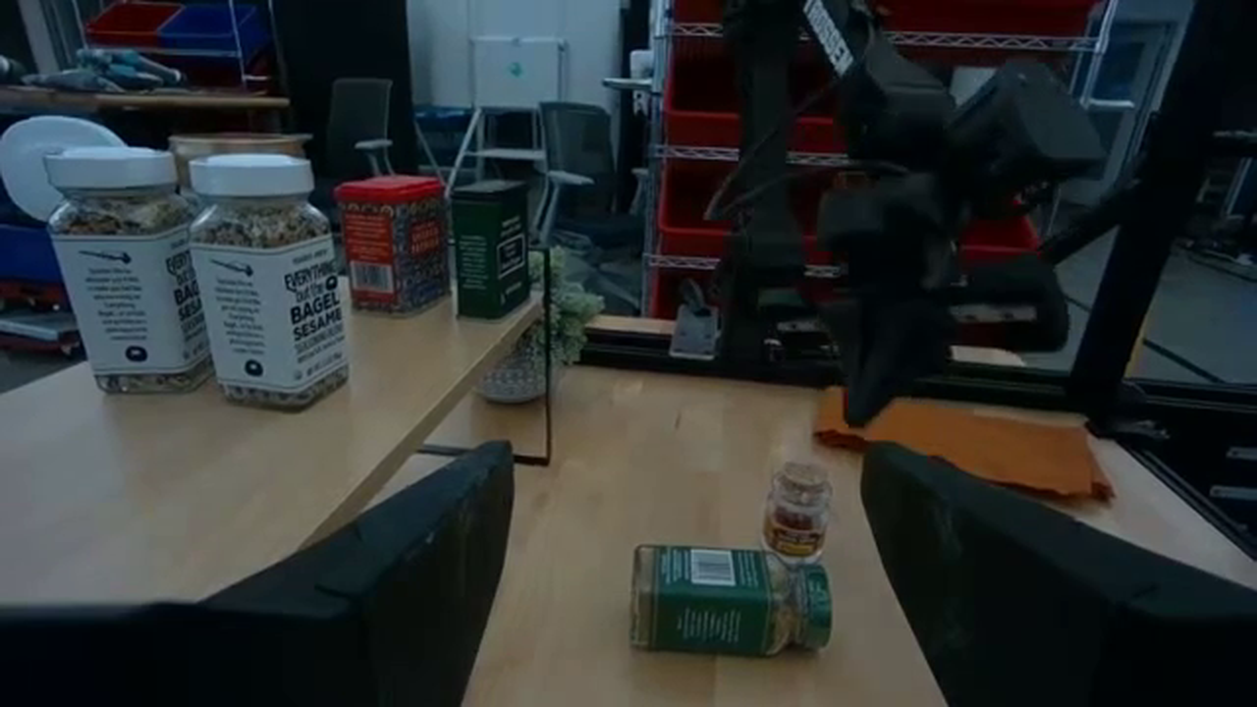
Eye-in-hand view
Q1. Is the green-lidded jar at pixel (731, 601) too wide to fit between gripper fingers opened all the way to 80 mm? True or false?
A1. False.

Q2. Considering the location of the green-lidded jar at pixel (731, 601), what displacement along the camera's left/right, up/down and forward/back would the barcode label at pixel (710, 560) need to reach it? (in mm) Use signs: + is right and down and forward.
A2. +9, +15, -23

